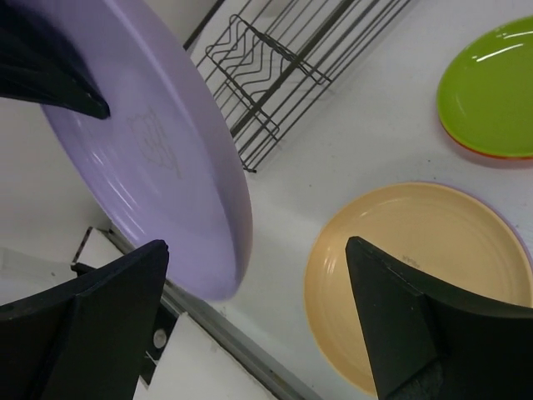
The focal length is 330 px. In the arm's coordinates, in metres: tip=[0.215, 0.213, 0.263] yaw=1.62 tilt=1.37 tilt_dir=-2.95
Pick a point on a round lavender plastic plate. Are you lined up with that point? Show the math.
Round lavender plastic plate: pixel (158, 164)
Going straight down, the gripper lands at: (256, 245)
Error right in the picture ≈ -0.073 m
Error up in the picture ≈ 0.066 m
Picture right, in the arm's axes = (cos(yaw), sin(yaw)) = (cos(1.62), sin(1.62)) = (-0.049, 0.999)
Picture up, in the arm's axes = (-sin(yaw), cos(yaw)) = (-0.999, -0.049)
Move = error right · picture right + error up · picture up = -0.073 · (-0.049, 0.999) + 0.066 · (-0.999, -0.049) = (-0.062, -0.076) m
Goal = tip + move = (0.215, 0.213) + (-0.062, -0.076) = (0.153, 0.137) m
Length of the move = √((-0.062)² + (-0.076)²) = 0.098 m
Lined up (within 0.02 m)? 0.098 ≥ 0.02, so no
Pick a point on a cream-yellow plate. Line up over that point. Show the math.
Cream-yellow plate: pixel (435, 228)
Going straight down, the gripper lands at: (256, 245)
Error right in the picture ≈ 0.047 m
Error up in the picture ≈ 0.062 m
Picture right, in the arm's axes = (cos(yaw), sin(yaw)) = (cos(1.62), sin(1.62)) = (-0.049, 0.999)
Picture up, in the arm's axes = (-sin(yaw), cos(yaw)) = (-0.999, -0.049)
Move = error right · picture right + error up · picture up = 0.047 · (-0.049, 0.999) + 0.062 · (-0.999, -0.049) = (-0.064, 0.044) m
Goal = tip + move = (0.215, 0.213) + (-0.064, 0.044) = (0.151, 0.257) m
Length of the move = √((-0.064)² + 0.044²) = 0.078 m
Already lined up (within 0.02 m)? 0.078 ≥ 0.02, so no
